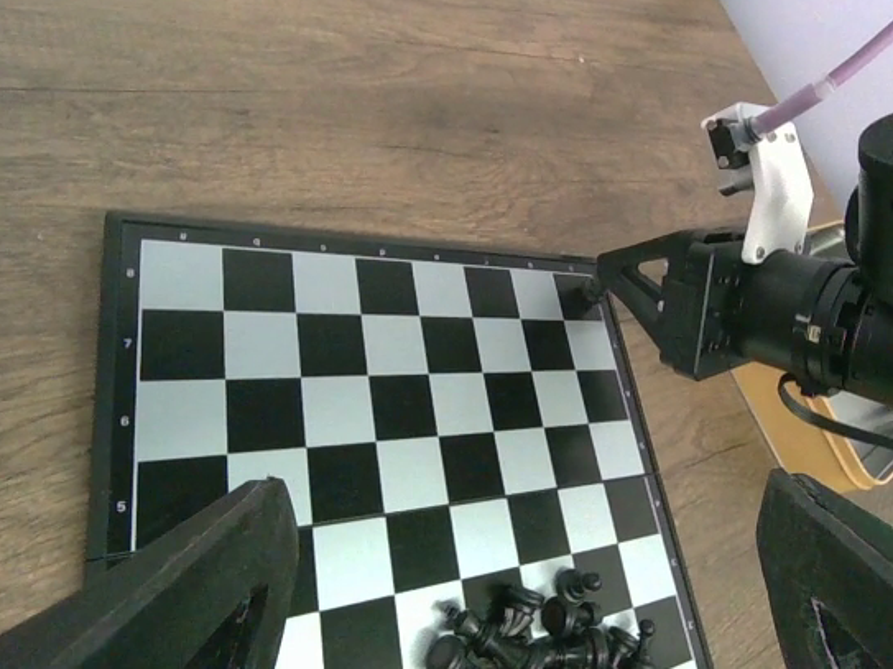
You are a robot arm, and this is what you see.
1. How big is the sideways gap from the hand to the board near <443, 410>, and which way? [meters] Digits only. Positive means left.
0.04
2. Project the fingertip-to-black pawn near <574, 585> vector onto the approach axis: how long is it? [meters] Digits only.
0.15
3. Compute the distance along the gripper's forward axis from the finger tips to the board. [meters] Digits only.
0.19
